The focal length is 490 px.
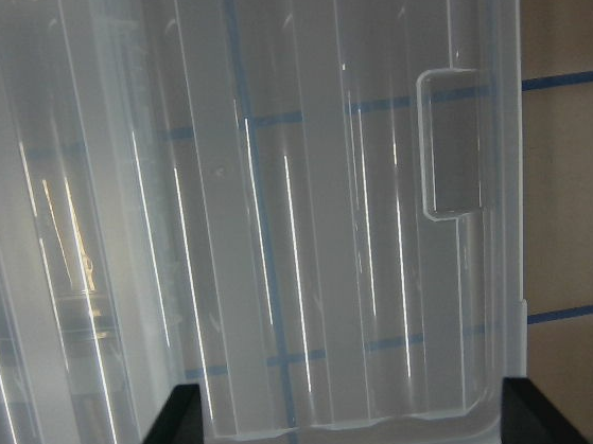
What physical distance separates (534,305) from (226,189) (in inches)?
13.38

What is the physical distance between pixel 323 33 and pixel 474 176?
0.20 meters

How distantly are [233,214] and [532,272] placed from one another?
0.31 meters

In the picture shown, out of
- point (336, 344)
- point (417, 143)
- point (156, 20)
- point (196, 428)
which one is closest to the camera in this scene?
point (196, 428)

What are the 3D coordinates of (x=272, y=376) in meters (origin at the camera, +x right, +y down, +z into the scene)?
(-0.025, 0.159, 0.510)

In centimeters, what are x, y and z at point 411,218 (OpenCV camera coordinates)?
(11.3, -0.3, 48.4)

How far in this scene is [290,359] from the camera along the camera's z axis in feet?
1.67

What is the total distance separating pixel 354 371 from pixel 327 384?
0.03 meters

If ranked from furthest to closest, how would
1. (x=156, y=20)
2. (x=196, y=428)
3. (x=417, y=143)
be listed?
(x=417, y=143) > (x=156, y=20) > (x=196, y=428)

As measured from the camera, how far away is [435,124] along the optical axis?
466mm

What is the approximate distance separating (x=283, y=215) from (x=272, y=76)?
0.13m

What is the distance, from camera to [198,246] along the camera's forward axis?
47.7cm

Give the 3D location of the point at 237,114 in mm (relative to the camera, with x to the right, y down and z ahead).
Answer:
(-54, -99, 454)

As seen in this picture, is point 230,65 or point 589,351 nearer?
point 230,65

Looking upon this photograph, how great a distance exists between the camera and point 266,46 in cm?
44.3

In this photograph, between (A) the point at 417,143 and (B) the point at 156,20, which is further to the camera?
(A) the point at 417,143

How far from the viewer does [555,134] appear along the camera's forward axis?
1.555 feet

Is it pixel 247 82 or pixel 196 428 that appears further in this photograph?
pixel 247 82

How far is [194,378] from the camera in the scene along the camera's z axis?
50.5 cm

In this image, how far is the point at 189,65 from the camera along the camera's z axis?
443mm

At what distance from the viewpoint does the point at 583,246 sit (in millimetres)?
500

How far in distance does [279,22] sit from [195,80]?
9.1 cm

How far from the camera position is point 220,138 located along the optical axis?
45.7 centimetres
